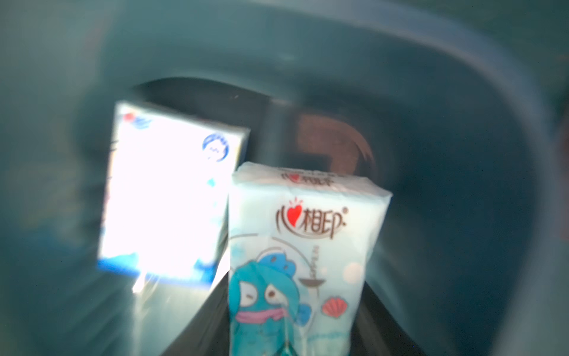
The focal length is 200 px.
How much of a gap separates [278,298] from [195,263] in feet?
0.154

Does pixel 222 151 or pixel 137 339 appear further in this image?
pixel 137 339

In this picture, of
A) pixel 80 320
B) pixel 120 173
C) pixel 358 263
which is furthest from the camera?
pixel 80 320

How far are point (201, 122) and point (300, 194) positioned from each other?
0.163 feet

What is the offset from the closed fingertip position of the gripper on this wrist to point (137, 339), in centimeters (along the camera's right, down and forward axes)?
(-9.5, 5.1, 3.3)

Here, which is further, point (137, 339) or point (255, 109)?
point (137, 339)

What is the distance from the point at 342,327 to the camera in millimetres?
64

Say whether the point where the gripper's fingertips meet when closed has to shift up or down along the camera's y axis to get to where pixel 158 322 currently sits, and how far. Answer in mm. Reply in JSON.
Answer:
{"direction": "down", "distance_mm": 40}

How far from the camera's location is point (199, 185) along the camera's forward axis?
82 millimetres

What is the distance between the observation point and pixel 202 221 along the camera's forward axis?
0.085 meters

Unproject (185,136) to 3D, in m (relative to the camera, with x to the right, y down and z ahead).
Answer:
(-0.039, -0.012, 0.079)

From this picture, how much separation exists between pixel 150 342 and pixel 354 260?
0.491 feet

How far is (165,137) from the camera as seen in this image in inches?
3.13

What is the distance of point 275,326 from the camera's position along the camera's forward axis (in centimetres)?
6.1

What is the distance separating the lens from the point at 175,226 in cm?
8.5

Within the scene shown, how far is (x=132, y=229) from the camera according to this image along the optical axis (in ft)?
0.281

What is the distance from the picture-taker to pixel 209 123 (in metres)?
0.081

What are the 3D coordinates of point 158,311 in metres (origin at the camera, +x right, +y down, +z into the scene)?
(-0.079, 0.084, 0.125)

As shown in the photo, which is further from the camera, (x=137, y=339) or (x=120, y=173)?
(x=137, y=339)

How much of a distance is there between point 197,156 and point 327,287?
0.064m

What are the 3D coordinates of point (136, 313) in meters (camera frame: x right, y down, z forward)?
(-0.093, 0.084, 0.125)

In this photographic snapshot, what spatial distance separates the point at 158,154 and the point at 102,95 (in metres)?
0.043

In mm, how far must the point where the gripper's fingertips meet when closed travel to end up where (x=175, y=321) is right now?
86

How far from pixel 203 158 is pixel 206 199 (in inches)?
0.63

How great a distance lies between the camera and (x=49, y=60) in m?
0.087

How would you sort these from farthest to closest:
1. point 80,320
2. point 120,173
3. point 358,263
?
1. point 80,320
2. point 120,173
3. point 358,263

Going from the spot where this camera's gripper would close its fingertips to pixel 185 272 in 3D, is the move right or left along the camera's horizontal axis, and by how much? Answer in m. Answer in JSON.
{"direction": "left", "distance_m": 0.045}
